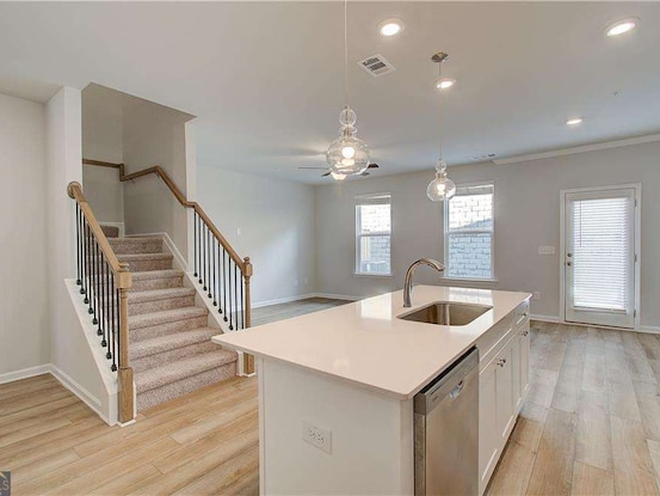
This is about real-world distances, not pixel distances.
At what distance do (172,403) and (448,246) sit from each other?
17.0ft

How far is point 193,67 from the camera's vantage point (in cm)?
267

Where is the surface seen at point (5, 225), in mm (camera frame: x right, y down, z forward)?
(-2990, -210, 3126)

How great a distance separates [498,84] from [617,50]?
0.78m

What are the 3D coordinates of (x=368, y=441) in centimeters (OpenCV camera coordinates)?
(13, 65, 119)

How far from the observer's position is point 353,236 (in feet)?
25.2

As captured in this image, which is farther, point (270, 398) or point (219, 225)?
point (219, 225)

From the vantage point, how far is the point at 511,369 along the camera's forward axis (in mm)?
2255

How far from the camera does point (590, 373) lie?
3469mm

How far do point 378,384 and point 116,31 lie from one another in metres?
2.59

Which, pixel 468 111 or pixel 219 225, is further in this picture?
pixel 219 225

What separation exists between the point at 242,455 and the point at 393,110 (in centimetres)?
329

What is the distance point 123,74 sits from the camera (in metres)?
2.74

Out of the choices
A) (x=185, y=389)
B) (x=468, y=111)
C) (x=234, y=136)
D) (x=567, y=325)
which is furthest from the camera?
(x=567, y=325)

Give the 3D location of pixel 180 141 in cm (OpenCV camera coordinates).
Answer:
(-172, -122, 396)

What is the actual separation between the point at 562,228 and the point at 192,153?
5.33 m

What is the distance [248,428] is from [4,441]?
156cm

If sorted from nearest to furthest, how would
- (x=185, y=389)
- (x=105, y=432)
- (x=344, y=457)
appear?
(x=344, y=457) < (x=105, y=432) < (x=185, y=389)

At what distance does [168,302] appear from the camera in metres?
3.56

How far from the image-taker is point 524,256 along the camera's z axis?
5736 millimetres

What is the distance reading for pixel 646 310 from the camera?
16.0ft

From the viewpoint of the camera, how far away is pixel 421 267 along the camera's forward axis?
6.73 meters
